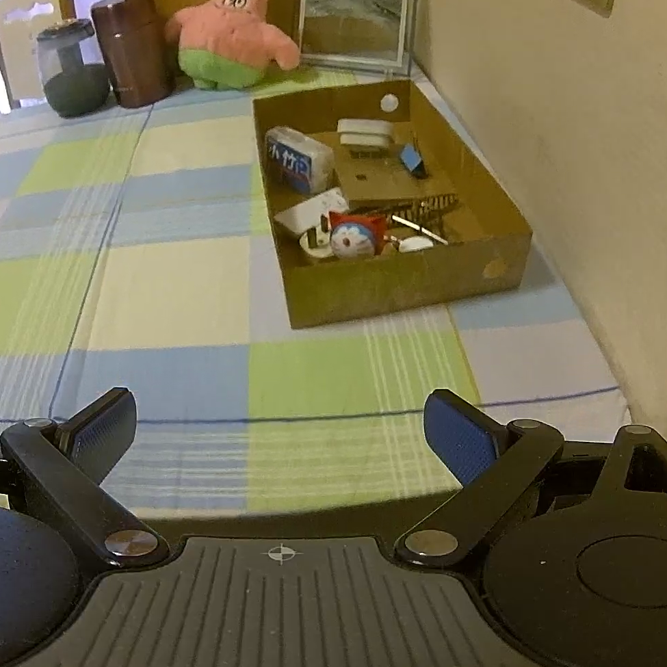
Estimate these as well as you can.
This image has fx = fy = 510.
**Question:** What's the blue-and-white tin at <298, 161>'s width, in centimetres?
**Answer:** 5.7 centimetres

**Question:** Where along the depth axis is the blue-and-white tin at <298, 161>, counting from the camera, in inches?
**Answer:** 21.2 inches

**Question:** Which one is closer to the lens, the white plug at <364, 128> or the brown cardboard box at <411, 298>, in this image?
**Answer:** the brown cardboard box

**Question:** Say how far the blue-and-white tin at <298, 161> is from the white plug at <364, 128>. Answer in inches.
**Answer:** 3.6 inches

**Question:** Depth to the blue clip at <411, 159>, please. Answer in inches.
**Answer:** 21.9 inches

